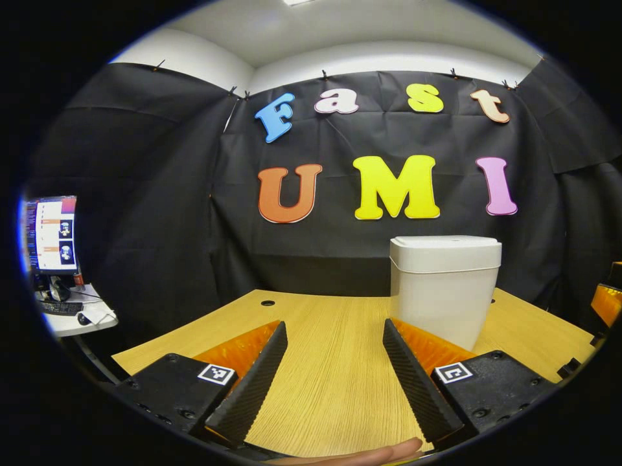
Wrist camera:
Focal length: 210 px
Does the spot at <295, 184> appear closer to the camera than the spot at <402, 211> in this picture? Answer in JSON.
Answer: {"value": false}
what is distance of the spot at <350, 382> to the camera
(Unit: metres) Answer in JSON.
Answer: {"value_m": 0.260}
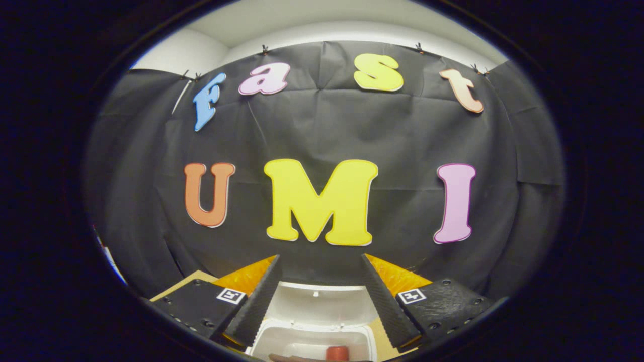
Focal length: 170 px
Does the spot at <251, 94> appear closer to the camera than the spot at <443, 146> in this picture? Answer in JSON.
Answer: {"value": false}
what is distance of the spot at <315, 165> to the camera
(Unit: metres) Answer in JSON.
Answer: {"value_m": 0.472}
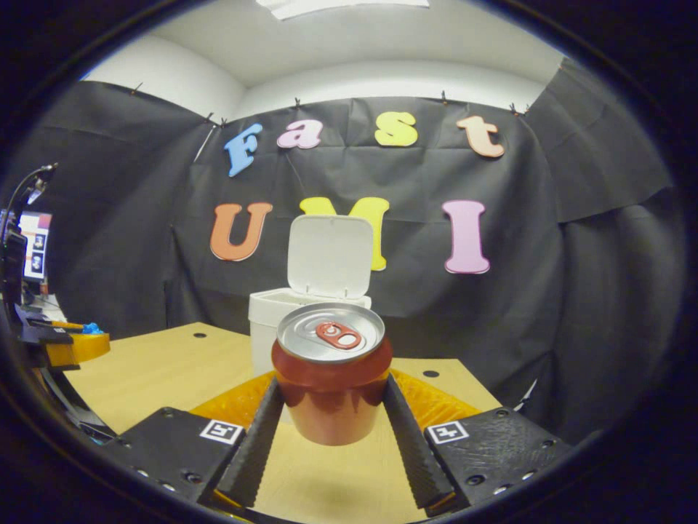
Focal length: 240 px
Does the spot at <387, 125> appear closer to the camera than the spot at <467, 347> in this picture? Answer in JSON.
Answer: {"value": false}
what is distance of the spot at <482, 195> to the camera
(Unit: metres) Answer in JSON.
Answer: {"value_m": 0.717}
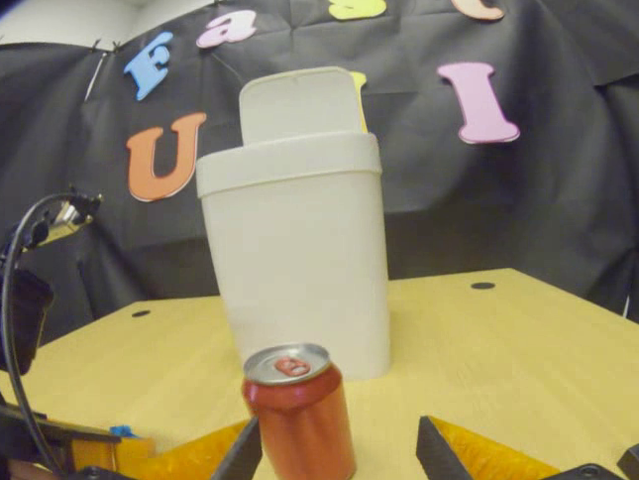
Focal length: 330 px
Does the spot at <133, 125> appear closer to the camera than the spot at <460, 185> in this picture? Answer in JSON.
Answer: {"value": false}
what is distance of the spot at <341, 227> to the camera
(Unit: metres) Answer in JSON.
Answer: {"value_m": 0.305}
